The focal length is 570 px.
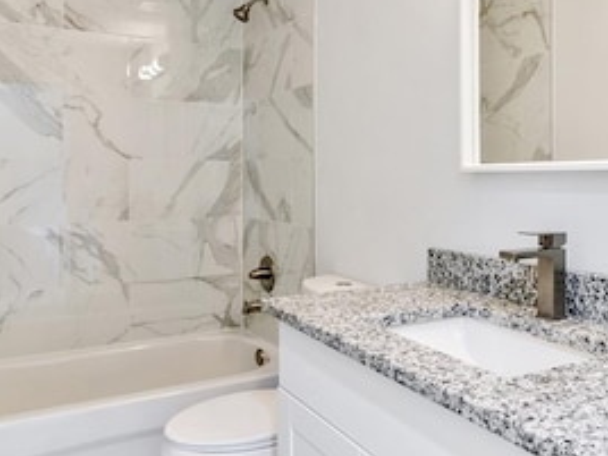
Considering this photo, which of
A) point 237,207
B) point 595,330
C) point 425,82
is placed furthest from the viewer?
point 237,207

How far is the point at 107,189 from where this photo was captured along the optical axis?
279 cm

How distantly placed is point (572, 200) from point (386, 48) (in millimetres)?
867

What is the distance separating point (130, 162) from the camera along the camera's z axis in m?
2.83

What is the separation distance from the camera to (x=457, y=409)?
0.86 metres

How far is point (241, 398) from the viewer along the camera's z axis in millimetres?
2065

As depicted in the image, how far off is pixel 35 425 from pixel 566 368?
70.3 inches

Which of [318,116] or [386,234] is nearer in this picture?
[386,234]

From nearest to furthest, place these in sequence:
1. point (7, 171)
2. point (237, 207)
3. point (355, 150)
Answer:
point (355, 150) < point (7, 171) < point (237, 207)

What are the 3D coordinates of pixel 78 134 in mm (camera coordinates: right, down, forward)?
(-1053, -450, 2703)

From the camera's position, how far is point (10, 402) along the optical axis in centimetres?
255

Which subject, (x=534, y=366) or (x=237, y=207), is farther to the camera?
(x=237, y=207)

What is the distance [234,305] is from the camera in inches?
124

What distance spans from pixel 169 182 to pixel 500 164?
6.23 feet

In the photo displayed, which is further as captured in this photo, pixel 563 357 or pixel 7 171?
pixel 7 171

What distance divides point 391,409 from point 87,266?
2.08 metres

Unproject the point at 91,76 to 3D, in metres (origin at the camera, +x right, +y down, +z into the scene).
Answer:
(-1.00, -0.73, 2.71)

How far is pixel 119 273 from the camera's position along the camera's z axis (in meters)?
2.85

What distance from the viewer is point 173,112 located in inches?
114

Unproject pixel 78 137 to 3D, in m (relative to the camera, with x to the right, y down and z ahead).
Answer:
(-1.05, -0.44, 2.70)

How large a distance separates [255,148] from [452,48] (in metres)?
1.52

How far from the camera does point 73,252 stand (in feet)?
8.99

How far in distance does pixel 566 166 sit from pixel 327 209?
1.13 meters
